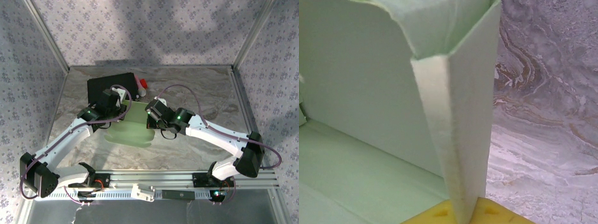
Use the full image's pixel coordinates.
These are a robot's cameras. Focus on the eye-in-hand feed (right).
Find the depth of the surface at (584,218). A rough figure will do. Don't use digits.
twenty-three centimetres
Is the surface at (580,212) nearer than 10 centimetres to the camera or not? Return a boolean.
false
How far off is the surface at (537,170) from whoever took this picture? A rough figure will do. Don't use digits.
twenty-five centimetres
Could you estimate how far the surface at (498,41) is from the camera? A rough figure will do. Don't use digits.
twenty-nine centimetres
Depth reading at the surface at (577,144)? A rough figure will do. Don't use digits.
twenty-four centimetres
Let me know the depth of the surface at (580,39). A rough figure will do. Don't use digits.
twenty-six centimetres
